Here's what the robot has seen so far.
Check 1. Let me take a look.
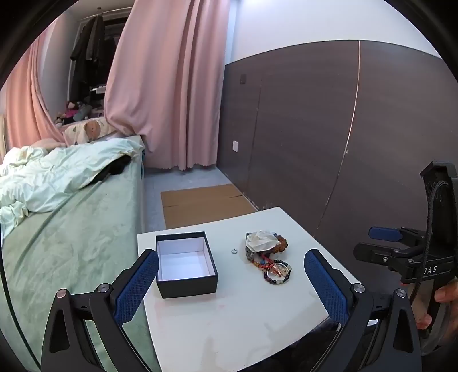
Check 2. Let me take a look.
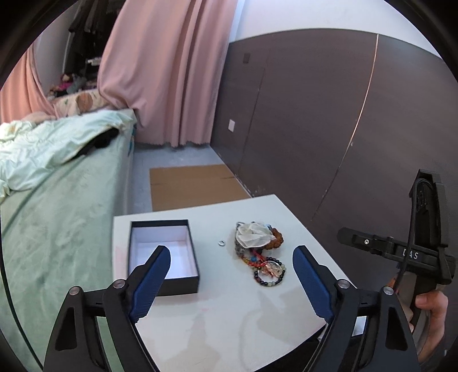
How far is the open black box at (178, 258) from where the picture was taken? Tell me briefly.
Around 0.29 m.
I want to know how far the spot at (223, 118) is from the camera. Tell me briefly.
1.52 m from the camera.
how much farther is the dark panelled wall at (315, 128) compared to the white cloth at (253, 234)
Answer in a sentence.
It's 0.40 m deeper.
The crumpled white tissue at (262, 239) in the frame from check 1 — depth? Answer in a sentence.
Its depth is about 0.37 m.
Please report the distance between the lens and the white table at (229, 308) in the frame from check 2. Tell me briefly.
Depth: 0.24 m.
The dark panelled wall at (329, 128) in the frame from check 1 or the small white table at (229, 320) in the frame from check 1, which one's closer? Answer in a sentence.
Pretty sure it's the small white table.
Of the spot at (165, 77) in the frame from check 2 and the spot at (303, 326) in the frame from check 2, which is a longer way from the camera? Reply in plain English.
Looks like the spot at (165, 77) in the frame from check 2.
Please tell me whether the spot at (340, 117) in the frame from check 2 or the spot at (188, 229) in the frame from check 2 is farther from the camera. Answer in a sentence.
The spot at (340, 117) in the frame from check 2 is the more distant one.
